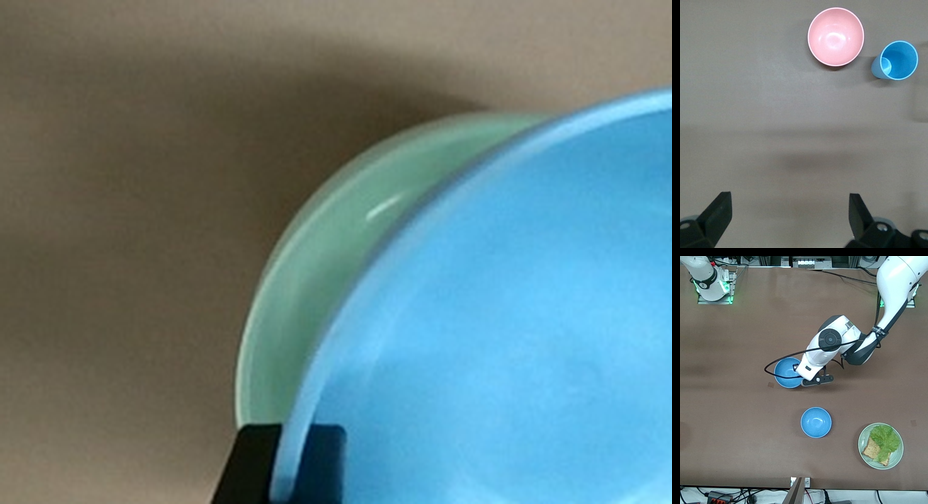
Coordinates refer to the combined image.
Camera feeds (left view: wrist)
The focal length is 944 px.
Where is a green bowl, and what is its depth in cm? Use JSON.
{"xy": [345, 241], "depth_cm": 21.1}
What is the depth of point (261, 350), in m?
0.208
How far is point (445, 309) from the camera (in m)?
0.181
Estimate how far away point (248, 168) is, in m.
0.266
